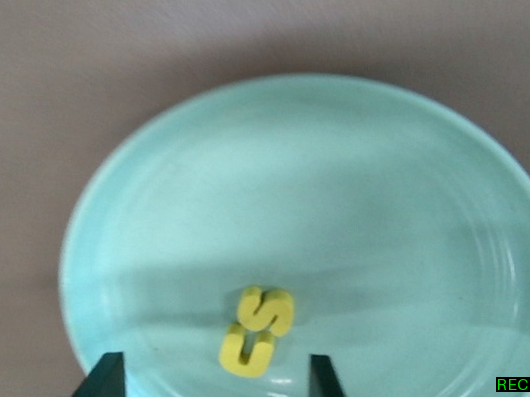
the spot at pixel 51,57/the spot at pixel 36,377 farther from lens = spot at pixel 36,377
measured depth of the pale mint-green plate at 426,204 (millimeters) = 174
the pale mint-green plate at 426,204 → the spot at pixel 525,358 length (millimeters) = 75
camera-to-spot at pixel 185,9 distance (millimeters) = 159
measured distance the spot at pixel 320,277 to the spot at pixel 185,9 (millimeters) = 121
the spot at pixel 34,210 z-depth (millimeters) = 192
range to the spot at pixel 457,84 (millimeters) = 162
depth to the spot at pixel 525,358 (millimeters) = 176
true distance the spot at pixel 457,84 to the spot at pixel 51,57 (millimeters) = 154
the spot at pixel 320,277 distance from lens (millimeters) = 191
